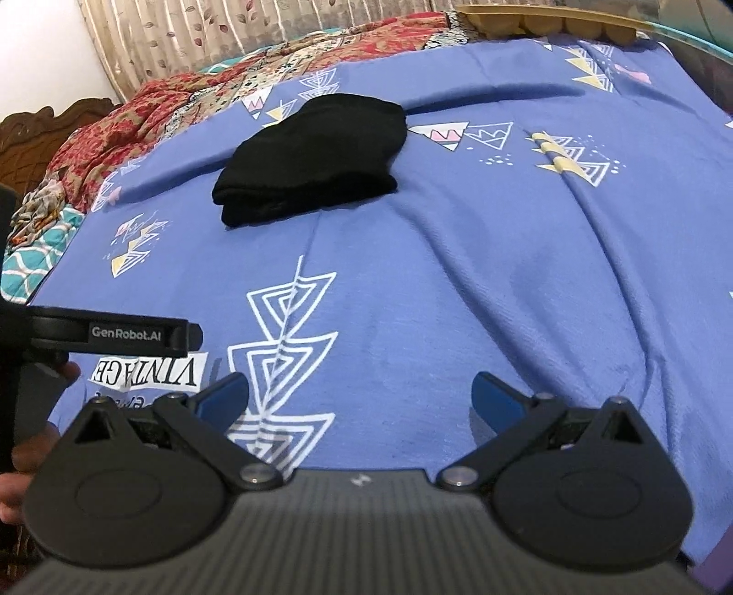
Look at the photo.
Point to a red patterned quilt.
(151, 110)
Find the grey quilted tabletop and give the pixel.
I can't find the grey quilted tabletop in this picture.
